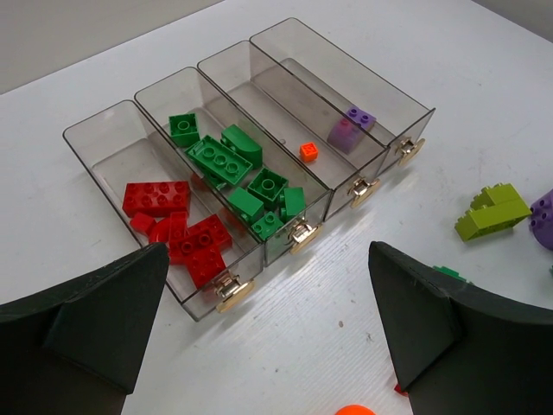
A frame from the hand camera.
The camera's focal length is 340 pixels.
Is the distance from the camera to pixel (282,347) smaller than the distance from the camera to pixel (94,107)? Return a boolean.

True

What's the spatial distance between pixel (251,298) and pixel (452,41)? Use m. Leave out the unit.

0.500

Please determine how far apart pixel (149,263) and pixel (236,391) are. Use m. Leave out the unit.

0.197

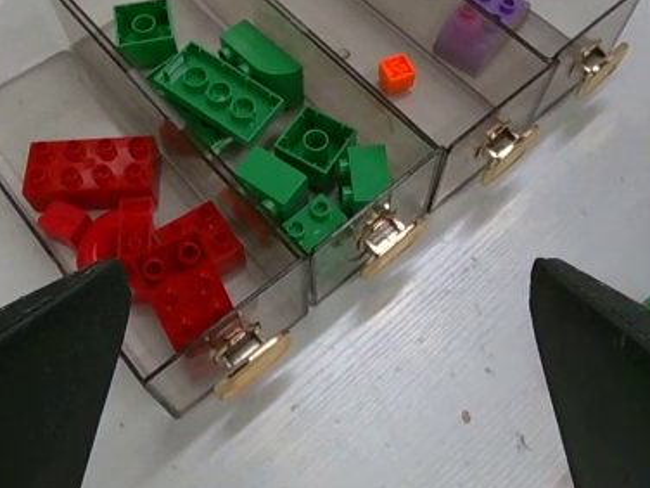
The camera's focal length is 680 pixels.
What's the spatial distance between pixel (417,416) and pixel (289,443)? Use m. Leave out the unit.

0.059

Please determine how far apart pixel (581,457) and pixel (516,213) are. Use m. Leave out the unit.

0.251

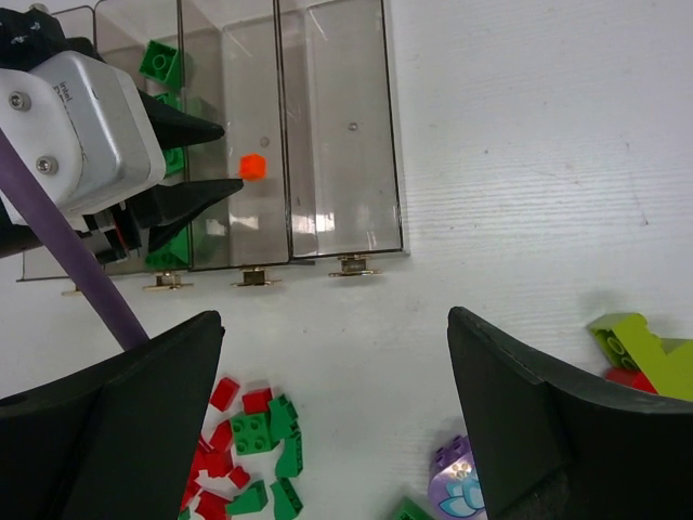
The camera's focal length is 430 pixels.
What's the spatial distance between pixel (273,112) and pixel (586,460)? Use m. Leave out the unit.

0.364

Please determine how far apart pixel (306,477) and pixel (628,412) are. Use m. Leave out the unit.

0.346

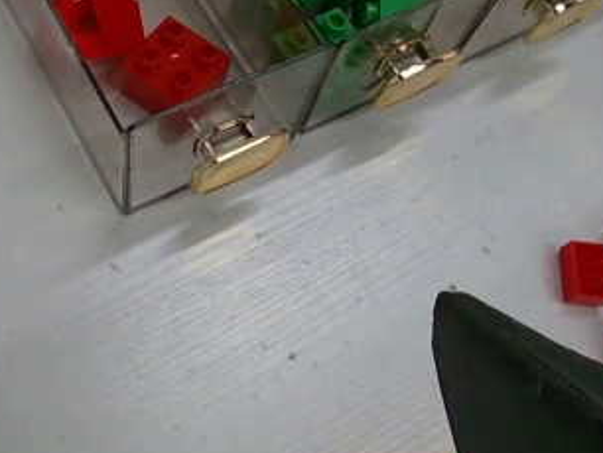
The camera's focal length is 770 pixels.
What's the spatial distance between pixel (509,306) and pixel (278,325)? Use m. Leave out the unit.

0.093

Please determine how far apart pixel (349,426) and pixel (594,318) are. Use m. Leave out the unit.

0.112

